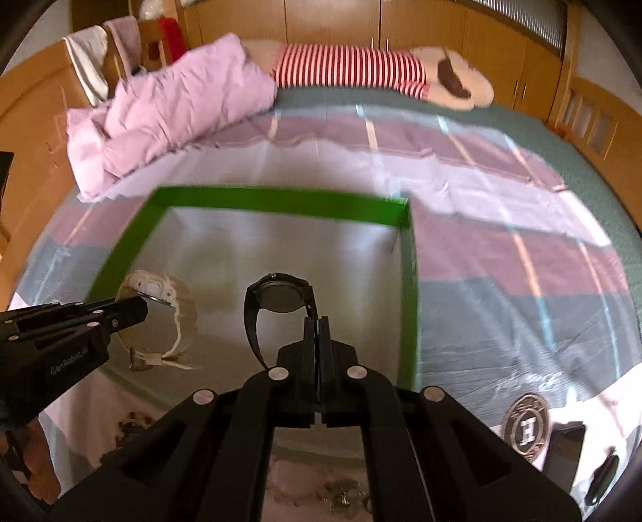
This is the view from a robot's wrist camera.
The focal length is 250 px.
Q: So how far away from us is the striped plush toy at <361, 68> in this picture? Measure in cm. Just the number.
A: 63.3
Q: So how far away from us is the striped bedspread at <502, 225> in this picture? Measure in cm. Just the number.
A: 28.4
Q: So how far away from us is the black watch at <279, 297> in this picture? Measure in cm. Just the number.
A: 14.9
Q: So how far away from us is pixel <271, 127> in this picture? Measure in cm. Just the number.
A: 46.7
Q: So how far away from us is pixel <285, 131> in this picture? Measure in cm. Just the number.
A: 45.0
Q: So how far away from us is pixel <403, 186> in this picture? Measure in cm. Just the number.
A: 31.9
